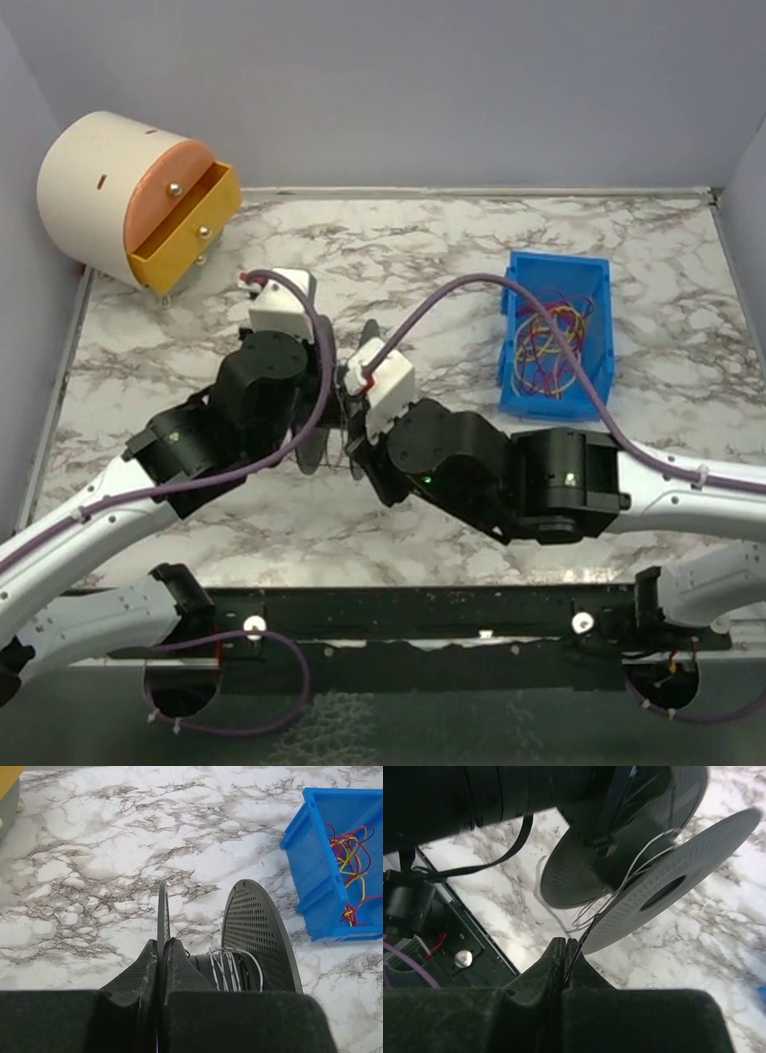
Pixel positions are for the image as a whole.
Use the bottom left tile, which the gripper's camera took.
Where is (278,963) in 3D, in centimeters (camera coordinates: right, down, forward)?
(4.6, 2.9, 13.9)

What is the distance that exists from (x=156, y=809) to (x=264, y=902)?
42.7 cm

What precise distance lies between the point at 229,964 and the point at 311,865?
326 mm

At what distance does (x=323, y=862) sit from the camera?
0.40 m

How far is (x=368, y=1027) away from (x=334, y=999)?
61 mm

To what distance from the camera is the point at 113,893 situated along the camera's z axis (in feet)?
1.43

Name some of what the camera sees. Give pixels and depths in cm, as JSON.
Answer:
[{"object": "black perforated spool", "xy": [257, 933], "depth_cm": 16.6}]

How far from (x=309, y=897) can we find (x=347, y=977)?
0.14 metres

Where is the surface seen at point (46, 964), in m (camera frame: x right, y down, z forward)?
(-0.218, 0.083, 0.377)

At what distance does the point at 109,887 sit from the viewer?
0.44m

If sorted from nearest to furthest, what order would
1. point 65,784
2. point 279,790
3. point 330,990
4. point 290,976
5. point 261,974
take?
point 290,976, point 261,974, point 330,990, point 65,784, point 279,790

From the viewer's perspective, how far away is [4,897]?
16.06 inches

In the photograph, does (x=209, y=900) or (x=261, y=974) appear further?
(x=209, y=900)

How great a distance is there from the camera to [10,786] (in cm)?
37.2

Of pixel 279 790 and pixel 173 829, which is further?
pixel 279 790

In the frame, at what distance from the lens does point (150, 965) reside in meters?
0.10

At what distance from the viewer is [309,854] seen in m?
0.44

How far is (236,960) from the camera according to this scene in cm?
17.8
